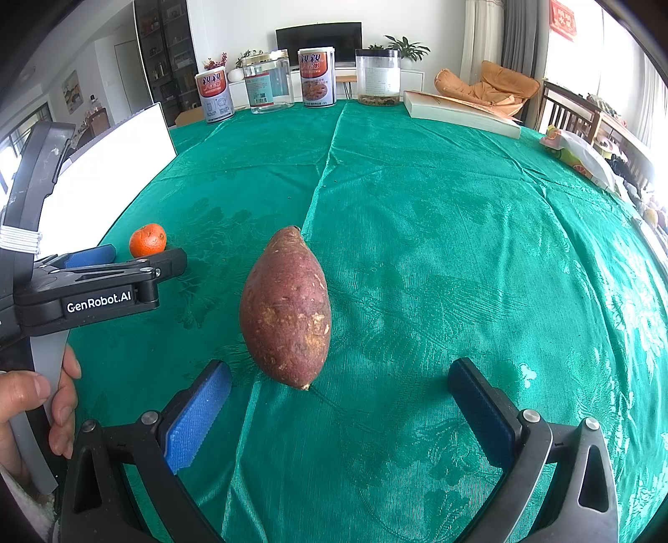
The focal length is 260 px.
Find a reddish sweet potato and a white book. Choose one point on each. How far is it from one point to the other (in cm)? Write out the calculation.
Reddish sweet potato: pixel (284, 310), depth ~ 9.4 cm
White book: pixel (421, 104), depth ~ 32.4 cm
Offset across the image ~ 34.2 cm
Depth offset = 32.4 - 9.4 = 23.0 cm
Distance = sqrt(offset across the image**2 + depth offset**2) = sqrt(34.2**2 + 23.0**2) = 41.2 cm
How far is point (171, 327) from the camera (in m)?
0.133
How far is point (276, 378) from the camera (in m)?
0.092
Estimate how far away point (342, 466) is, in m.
0.089
